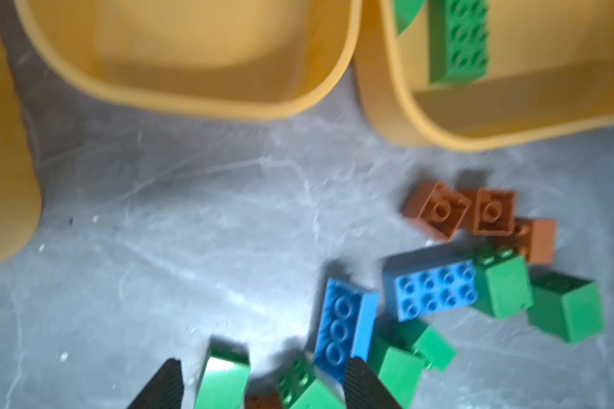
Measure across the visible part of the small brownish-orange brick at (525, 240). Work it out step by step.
True span ~ 2.8 cm
Edges: (525, 218), (525, 257)
Span in pixels = 257 - 218 = 39 px
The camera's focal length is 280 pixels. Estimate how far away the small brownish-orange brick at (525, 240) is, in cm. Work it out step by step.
Depth = focal length * true span / span in pixels = 280 * 2.8 / 39 = 20.1 cm
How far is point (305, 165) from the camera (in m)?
0.215
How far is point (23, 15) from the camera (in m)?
0.124
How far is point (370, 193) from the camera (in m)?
0.223
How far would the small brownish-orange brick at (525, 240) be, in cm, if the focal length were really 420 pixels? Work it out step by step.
Depth = focal length * true span / span in pixels = 420 * 2.8 / 39 = 30.2 cm
